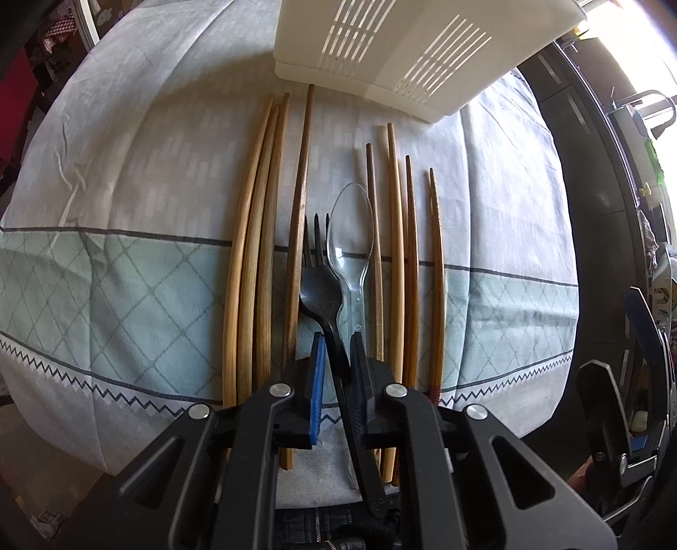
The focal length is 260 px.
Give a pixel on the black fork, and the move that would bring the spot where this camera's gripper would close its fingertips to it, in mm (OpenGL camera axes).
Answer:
(316, 275), offset (-10, 36, -2)

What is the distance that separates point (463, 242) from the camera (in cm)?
16.7

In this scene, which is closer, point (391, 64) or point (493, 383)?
point (391, 64)

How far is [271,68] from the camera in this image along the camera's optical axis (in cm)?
13.6

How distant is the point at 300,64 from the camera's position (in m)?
0.123

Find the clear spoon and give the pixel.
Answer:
(351, 241)

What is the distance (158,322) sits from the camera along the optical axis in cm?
10.9

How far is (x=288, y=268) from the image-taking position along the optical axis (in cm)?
12.7

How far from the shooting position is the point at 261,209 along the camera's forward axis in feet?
0.417

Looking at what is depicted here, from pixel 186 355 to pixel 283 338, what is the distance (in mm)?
52

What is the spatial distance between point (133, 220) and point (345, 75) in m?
0.155

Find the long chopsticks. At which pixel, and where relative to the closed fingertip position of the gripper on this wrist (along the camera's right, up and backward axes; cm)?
(262, 237), offset (-3.7, 5.5, 0.4)

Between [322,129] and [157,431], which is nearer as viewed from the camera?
[157,431]

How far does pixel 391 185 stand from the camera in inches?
5.92

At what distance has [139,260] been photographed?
0.353 feet

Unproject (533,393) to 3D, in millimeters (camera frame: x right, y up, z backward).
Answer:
(199, -118, -187)

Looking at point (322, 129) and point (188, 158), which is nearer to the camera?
point (188, 158)

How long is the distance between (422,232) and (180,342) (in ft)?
0.500

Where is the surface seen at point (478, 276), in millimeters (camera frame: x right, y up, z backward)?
(103, 0, -168)

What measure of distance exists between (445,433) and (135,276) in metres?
0.152
